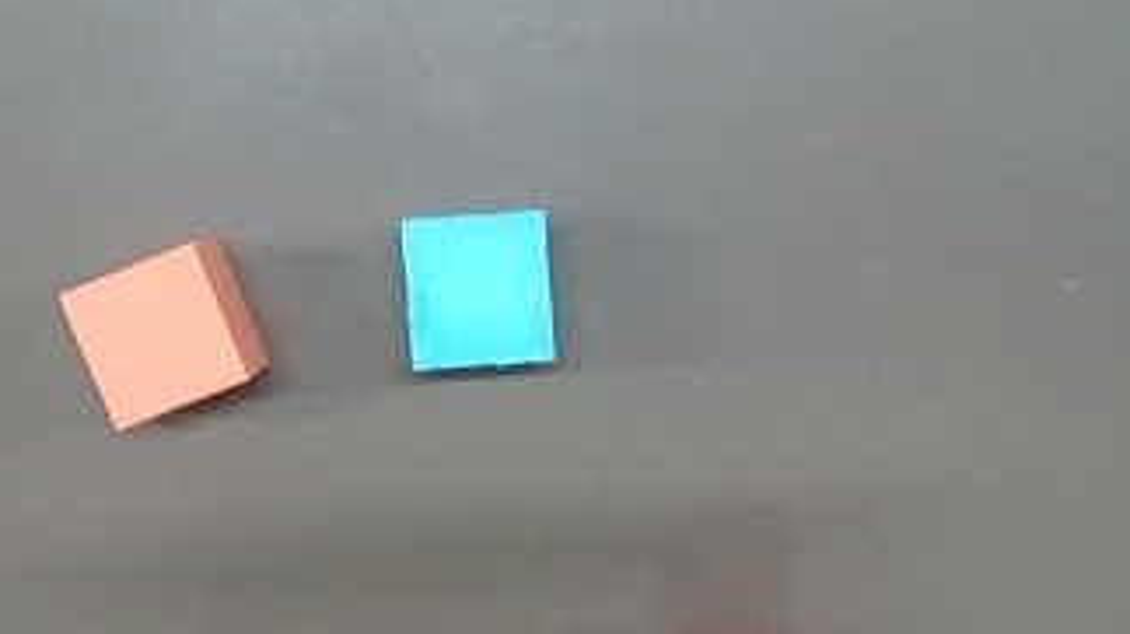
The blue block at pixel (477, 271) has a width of 58 mm.
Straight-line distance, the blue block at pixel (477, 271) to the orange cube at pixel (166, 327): 128 mm.
